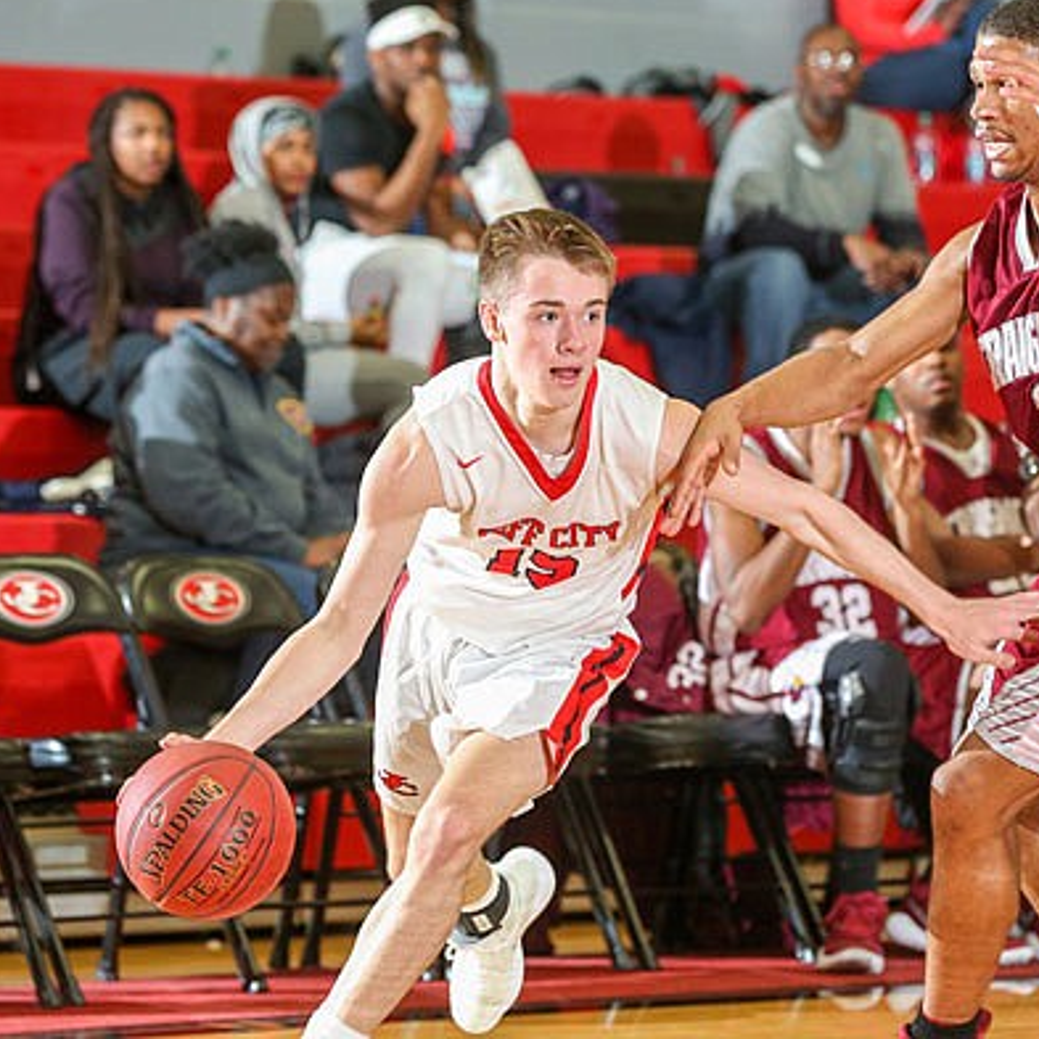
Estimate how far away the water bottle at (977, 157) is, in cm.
1766.4
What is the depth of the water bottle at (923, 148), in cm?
1760.9
